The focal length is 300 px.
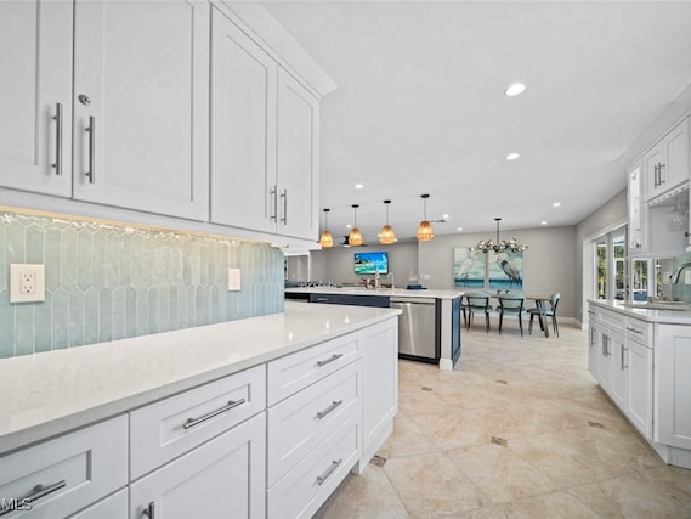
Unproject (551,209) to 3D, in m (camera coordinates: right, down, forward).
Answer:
(3.90, -0.95, 5.85)

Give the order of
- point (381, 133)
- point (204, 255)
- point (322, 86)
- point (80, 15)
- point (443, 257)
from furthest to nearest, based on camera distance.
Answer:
1. point (443, 257)
2. point (381, 133)
3. point (322, 86)
4. point (204, 255)
5. point (80, 15)

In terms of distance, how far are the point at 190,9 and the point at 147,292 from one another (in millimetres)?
1114

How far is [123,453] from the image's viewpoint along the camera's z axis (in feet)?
2.14

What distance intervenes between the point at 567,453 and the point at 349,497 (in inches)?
58.8

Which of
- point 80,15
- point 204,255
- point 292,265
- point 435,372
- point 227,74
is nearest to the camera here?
point 80,15

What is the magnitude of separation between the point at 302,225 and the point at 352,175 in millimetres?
2407

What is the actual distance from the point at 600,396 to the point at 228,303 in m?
3.49

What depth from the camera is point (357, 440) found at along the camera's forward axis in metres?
1.66

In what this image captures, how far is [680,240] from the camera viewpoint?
261cm

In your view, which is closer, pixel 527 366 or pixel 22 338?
pixel 22 338

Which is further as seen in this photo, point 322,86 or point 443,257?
point 443,257

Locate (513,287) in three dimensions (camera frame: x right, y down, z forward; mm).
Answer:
(4545, 759, 8364)

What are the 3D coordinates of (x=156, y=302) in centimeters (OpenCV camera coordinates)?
(-83, 19, 129)

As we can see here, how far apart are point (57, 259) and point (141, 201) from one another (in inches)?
15.6

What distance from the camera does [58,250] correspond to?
101cm

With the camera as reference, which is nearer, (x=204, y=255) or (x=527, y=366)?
(x=204, y=255)

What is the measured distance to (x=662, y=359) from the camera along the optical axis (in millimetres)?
1912

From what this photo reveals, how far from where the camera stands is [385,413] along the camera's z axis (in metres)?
2.01

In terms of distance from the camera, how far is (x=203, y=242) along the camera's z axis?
4.94 ft

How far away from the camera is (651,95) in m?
2.13

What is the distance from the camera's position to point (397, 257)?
10.7 m

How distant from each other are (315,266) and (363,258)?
202 cm
